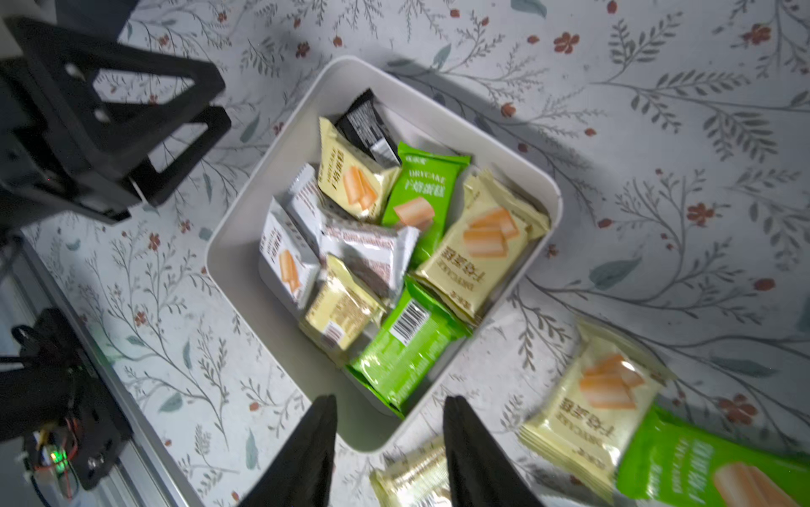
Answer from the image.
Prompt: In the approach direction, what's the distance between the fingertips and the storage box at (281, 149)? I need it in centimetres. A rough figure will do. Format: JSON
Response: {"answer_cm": 16}

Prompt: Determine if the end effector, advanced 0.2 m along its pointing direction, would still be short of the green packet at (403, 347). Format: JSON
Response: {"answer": false}

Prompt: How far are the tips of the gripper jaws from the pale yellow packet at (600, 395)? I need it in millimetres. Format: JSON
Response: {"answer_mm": 147}

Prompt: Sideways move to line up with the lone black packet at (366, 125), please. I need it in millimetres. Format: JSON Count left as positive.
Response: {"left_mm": 24}

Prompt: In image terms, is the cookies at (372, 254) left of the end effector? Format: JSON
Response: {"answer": true}

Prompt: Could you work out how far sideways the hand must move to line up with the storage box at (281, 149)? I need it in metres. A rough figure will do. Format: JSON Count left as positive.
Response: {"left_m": 0.09}

